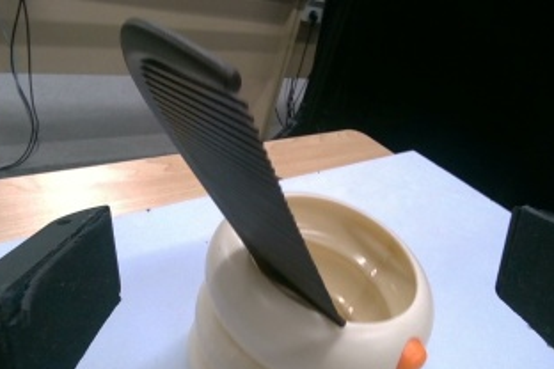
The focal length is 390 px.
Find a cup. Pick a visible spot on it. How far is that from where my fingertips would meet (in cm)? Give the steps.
Where the fingertips would meet: pixel (300, 219), depth ≈ 11.2 cm
Cup: pixel (286, 368), depth ≈ 14.4 cm
Ahead = object depth − fingertip depth = 14.4 − 11.2 = 3.2 cm
Right of the fingertips ≈ -0.2 cm
Down from the fingertips ≈ 5.6 cm
Distance = √(ahead² + right² + down²) = √(3.2² + (-0.2)² + 5.6²) = 6.5 cm
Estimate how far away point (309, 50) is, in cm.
171.4
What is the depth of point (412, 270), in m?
0.173
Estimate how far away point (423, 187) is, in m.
0.460
